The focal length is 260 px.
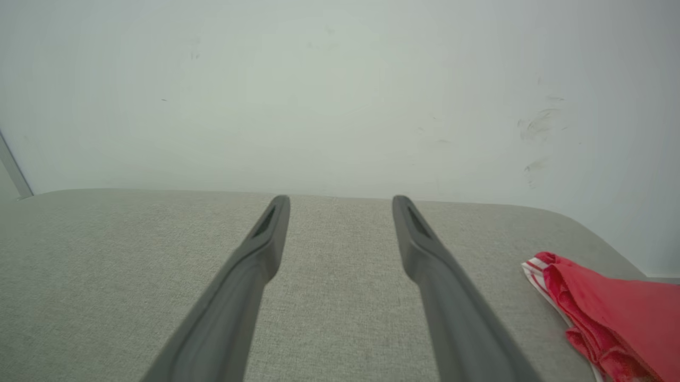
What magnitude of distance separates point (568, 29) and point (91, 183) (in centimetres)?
121.9

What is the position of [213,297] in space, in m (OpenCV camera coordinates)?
(-0.031, 0.027, 0.064)

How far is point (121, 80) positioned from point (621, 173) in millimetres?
1164

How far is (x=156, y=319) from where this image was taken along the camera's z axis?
23.8cm

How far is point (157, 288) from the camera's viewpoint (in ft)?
0.883

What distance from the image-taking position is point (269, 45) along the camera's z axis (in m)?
0.527

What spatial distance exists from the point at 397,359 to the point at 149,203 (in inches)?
18.65

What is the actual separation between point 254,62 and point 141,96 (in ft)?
0.998

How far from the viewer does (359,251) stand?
32.2cm

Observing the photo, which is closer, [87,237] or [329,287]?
[329,287]

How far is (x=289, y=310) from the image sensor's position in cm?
24.7

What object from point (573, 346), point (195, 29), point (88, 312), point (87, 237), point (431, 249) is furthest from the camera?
point (195, 29)

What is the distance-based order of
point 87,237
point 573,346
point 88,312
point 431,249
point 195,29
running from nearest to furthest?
point 431,249, point 573,346, point 88,312, point 87,237, point 195,29

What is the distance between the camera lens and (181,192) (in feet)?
1.717

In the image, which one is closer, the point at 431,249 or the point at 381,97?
the point at 431,249

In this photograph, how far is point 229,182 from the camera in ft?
2.191

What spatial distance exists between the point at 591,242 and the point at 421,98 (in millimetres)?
371

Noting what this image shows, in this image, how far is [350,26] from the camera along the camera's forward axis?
49.6 centimetres

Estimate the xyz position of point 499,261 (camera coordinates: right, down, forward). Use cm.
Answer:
(19.2, 8.7, 30.6)

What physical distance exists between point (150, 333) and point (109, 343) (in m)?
0.034

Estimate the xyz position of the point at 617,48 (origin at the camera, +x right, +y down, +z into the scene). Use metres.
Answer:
(0.523, -0.265, 0.451)

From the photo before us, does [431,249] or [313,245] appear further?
[313,245]

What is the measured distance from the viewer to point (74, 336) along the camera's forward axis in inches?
8.64
